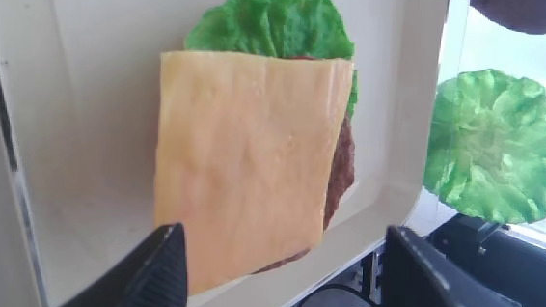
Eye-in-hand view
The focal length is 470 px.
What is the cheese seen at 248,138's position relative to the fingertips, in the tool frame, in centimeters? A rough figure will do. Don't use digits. Left one centimetre, up one centimetre and forward five centimetres
